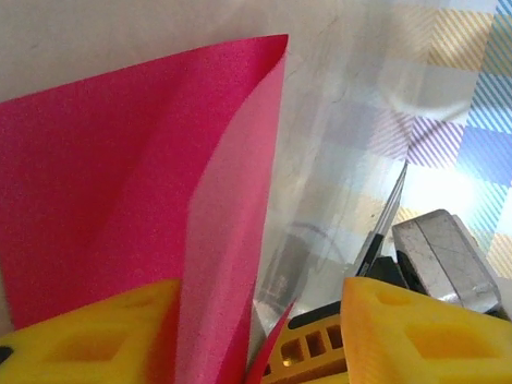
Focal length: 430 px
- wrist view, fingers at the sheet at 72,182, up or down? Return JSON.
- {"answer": "up"}
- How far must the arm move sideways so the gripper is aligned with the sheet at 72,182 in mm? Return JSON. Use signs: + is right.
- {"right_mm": -36}
